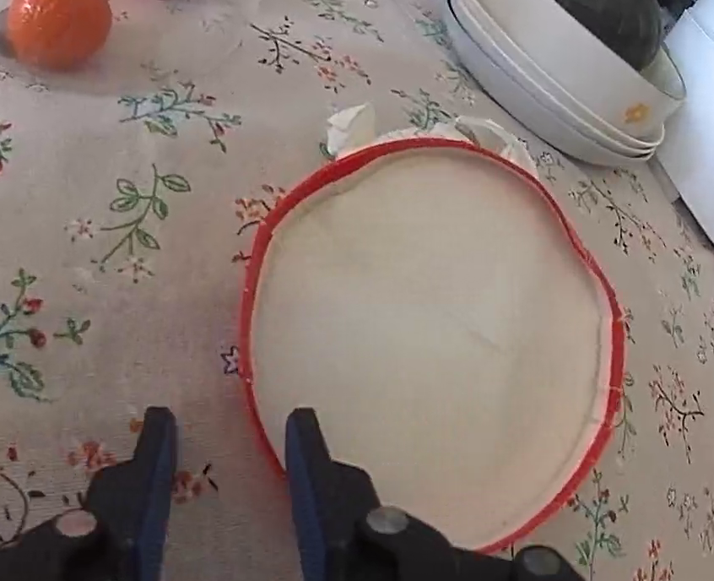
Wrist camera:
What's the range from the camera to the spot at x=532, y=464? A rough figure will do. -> The camera is 14cm from the spot at x=532, y=464.
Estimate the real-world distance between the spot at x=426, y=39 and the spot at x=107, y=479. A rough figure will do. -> Roughly 30cm in a straight line.
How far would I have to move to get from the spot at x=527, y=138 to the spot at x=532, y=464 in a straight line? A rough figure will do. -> Estimated: 20cm.
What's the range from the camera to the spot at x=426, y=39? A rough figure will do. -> About 29cm from the camera.
